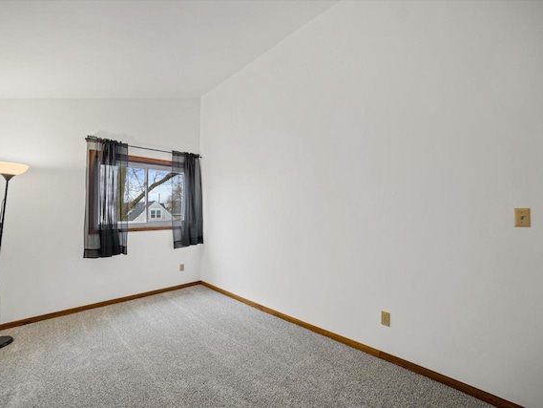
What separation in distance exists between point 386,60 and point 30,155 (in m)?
3.66

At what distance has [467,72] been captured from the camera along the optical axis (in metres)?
1.75

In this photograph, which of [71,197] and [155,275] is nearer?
[71,197]

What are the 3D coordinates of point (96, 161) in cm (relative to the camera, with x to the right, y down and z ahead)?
(-213, -52, 312)

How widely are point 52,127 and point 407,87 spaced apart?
143 inches

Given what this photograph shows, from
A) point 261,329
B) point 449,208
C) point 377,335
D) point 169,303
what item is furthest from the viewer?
point 169,303

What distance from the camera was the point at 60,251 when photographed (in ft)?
9.62

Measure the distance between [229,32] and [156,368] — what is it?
10.2ft

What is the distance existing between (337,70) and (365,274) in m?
1.91

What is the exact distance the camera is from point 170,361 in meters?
2.07

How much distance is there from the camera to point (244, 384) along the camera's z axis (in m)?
1.81

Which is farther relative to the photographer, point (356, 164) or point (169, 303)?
point (169, 303)

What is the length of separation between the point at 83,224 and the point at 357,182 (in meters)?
3.15

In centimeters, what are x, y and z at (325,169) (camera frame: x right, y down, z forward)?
(53, -34, 253)

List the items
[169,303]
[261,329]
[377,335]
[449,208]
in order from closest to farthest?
1. [449,208]
2. [377,335]
3. [261,329]
4. [169,303]

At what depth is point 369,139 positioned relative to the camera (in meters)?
2.22

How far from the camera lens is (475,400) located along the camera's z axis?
1.66m

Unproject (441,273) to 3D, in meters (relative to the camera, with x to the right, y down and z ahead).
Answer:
(1.20, 0.49, 1.85)

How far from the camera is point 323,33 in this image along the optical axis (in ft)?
8.49

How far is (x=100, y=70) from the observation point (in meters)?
2.60

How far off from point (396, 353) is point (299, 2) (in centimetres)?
316

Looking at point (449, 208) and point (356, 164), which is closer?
point (449, 208)

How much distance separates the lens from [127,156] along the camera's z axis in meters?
3.37
